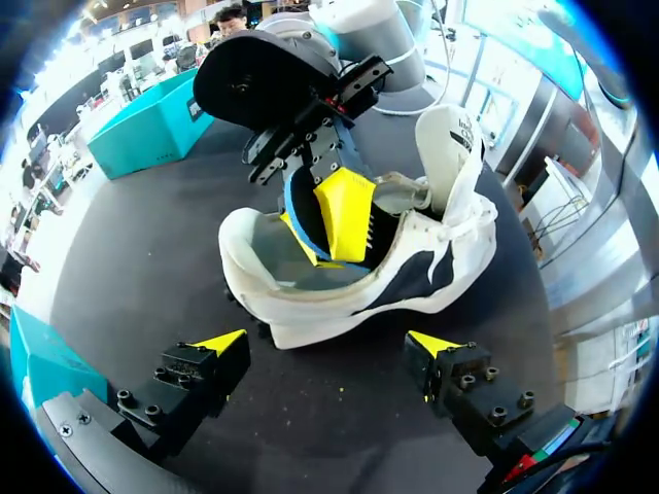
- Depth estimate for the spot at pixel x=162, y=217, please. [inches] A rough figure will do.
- Approximately 10 in
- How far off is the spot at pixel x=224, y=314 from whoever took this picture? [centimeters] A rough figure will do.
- Approximately 20 cm
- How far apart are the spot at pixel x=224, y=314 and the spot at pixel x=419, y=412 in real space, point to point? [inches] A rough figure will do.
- Approximately 9 in
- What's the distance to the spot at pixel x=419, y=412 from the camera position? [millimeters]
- Approximately 154 mm
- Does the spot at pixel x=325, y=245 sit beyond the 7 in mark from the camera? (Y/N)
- N
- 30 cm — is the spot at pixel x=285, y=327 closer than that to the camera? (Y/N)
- Y
